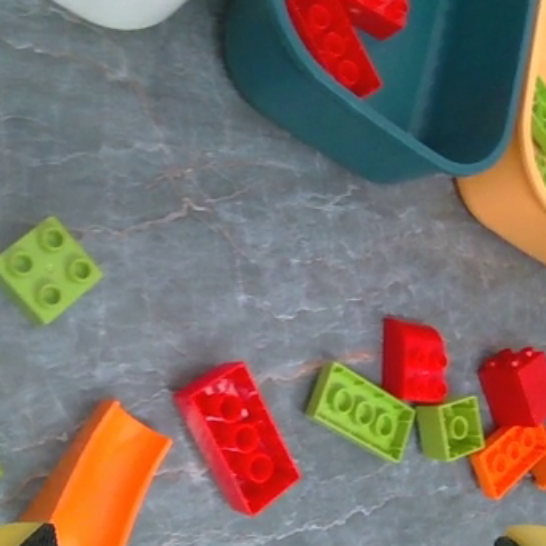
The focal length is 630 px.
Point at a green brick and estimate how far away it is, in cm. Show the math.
Pixel: (350, 407)
Edges: (348, 437), (377, 387)
Size in the image = √((377 - 348)² + (437 - 387)²) = 58 px
Real size ≈ 3.2 cm
Distance = focal length × real size / size in the image = 630 × 3.2 / 58 = 34.8 cm
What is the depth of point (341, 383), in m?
0.338
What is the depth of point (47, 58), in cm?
27.5
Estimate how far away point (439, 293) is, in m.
0.395
